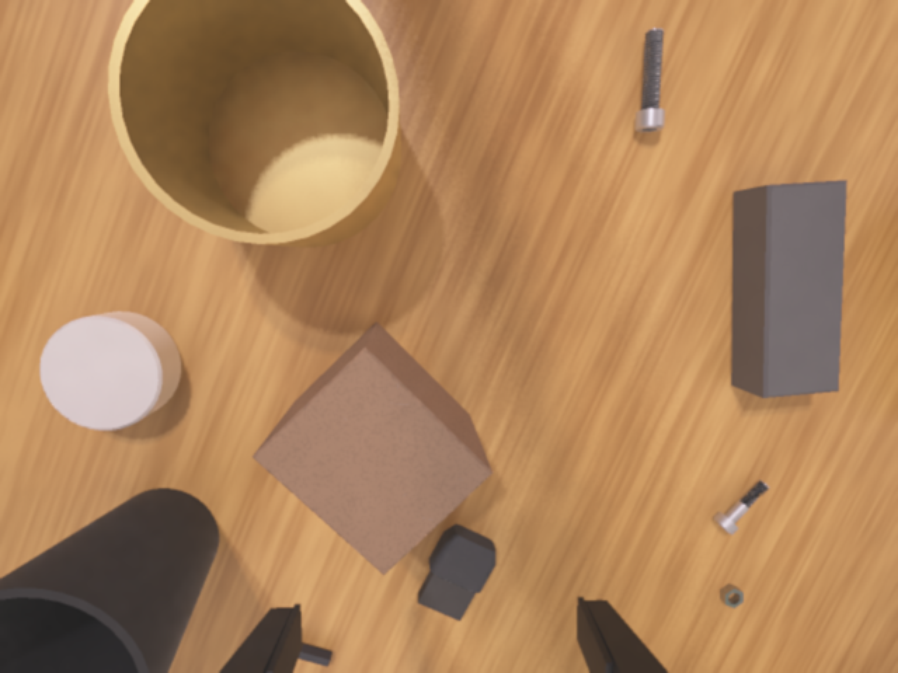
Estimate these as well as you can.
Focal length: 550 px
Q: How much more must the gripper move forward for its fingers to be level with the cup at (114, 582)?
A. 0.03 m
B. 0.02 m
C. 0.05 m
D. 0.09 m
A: C
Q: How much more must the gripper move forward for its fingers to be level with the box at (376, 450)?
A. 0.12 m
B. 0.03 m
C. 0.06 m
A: C
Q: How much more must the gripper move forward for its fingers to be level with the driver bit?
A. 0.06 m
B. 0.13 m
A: B
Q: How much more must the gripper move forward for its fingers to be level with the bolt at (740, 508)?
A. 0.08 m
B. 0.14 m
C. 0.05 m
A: B
